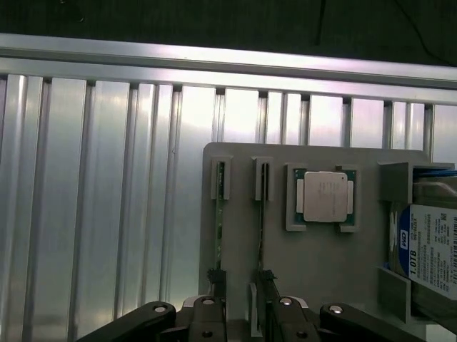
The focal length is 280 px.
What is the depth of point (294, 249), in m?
0.25
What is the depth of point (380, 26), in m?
1.17
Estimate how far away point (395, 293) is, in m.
0.23
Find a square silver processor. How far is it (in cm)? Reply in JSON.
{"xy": [325, 188], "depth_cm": 23.8}
